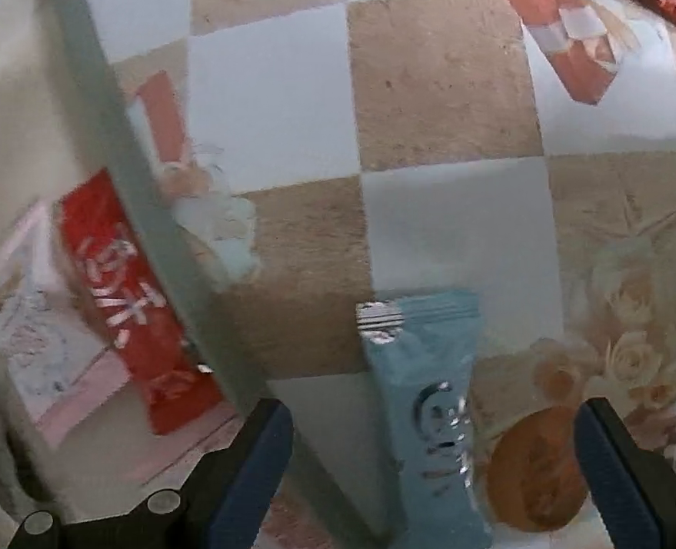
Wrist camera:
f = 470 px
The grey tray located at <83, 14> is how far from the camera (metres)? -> About 0.165 m.
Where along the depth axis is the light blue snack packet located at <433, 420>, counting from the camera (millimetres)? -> 140 mm or so.
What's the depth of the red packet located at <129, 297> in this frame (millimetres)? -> That's 149 mm.
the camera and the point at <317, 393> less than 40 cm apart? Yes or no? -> Yes.
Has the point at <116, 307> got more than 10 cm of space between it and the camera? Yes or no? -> Yes.
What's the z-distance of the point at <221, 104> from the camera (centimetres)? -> Its depth is about 16.2 cm.
